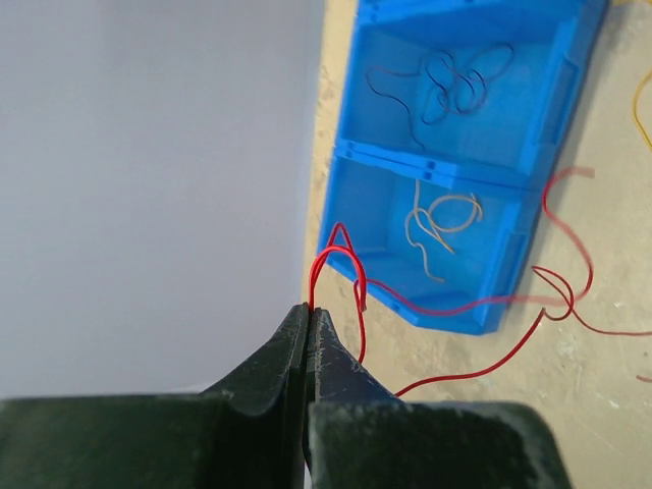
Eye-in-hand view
> Depth of the point at (83, 20) from the viewer? (in centimeters) A rough figure will do.
about 58 cm
> How far away from the viewer does the point at (636, 259) sit? (in centimeters) A rough figure will do.
about 33 cm
> Would you say the point at (606, 383) lies more than 20 cm from where the camera is? Answer yes or no.
yes
> Report the depth value at the point at (539, 240). (in centimeters) A rough figure will do.
about 40 cm
> I'd like the distance from the camera to the point at (351, 334). (in centimeters) A rough figure will do.
about 68 cm
> how far the point at (115, 304) from the point at (606, 383)
(in centimeters) A rough figure will do.
about 71 cm
